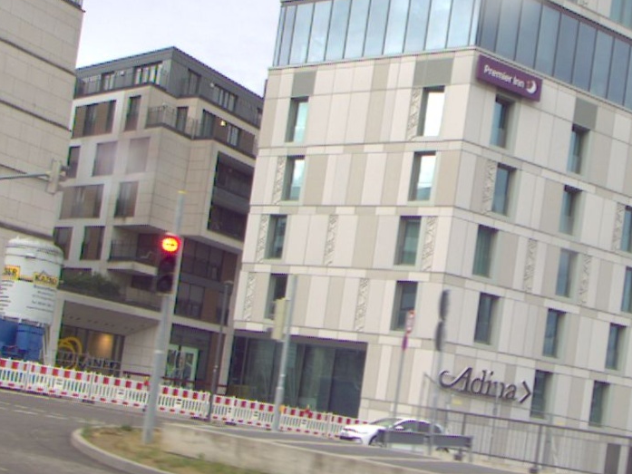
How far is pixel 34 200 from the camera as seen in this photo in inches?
2148

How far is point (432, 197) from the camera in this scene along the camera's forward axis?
133 ft

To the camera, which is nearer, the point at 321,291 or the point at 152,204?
the point at 321,291

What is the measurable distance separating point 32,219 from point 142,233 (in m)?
11.8

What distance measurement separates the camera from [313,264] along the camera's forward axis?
43825 mm

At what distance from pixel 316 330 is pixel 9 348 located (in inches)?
573

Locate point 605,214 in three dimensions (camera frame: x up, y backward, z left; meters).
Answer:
(1.11, -43.55, -14.26)

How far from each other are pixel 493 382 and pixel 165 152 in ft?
104

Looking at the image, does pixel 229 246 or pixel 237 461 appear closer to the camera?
pixel 237 461

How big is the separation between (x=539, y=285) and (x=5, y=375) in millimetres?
23357

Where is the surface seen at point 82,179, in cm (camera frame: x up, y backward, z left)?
(382, -6888, 1692)

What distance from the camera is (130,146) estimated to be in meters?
65.5

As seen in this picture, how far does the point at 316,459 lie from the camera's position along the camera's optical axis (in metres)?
11.1

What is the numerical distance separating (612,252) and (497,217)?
7.22 meters

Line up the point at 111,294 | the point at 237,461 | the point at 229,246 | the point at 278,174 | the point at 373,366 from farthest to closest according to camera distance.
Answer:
the point at 229,246
the point at 111,294
the point at 278,174
the point at 373,366
the point at 237,461

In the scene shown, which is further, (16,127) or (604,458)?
(16,127)

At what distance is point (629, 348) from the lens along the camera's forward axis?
4373 cm

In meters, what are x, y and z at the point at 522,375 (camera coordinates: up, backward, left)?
(-6.15, -40.63, -9.65)

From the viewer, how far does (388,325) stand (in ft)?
133

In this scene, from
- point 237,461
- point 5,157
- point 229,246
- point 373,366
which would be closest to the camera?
point 237,461

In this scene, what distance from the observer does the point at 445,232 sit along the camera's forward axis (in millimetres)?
39715

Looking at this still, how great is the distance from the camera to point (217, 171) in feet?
211

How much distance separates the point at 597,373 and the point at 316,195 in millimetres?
16198
